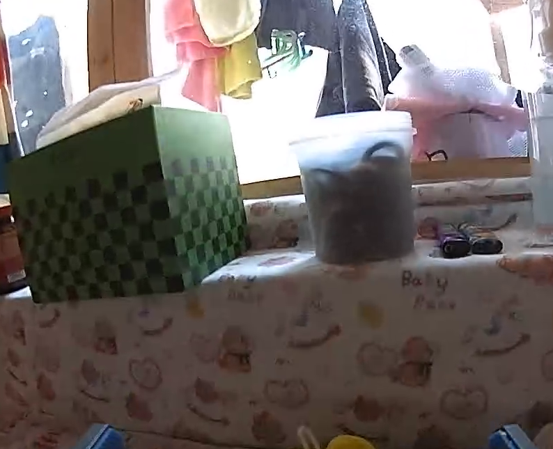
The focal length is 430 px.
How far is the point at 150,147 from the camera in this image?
0.28m

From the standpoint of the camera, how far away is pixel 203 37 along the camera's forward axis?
72.5cm

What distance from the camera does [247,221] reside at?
0.41 metres

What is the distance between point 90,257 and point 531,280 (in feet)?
1.03

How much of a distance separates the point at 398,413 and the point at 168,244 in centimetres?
20.2

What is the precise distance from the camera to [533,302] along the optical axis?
236mm

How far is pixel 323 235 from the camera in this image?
12.06 inches

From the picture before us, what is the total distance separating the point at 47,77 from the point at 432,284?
1.03 metres

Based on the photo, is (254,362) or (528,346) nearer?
(528,346)

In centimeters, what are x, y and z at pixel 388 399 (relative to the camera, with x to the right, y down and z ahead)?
(7.9, 12.2, 27.6)

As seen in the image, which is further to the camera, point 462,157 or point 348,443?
point 462,157

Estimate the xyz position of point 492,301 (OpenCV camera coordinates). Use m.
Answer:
(0.138, 0.046, 0.245)

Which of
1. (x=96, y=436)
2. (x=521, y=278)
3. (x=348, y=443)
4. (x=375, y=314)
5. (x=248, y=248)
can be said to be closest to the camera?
(x=96, y=436)

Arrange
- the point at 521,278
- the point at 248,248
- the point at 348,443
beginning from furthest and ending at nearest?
the point at 248,248
the point at 521,278
the point at 348,443

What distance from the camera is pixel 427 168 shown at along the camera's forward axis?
1.341 ft

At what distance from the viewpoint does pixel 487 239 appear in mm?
269

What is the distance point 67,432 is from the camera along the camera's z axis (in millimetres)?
360

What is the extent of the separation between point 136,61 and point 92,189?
0.906ft

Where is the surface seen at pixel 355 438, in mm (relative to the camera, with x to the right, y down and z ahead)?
(45, 121, 218)

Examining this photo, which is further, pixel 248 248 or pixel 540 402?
pixel 248 248

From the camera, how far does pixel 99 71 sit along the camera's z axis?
1.672ft

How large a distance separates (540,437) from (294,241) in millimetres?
267

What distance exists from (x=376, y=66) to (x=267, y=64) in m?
0.21
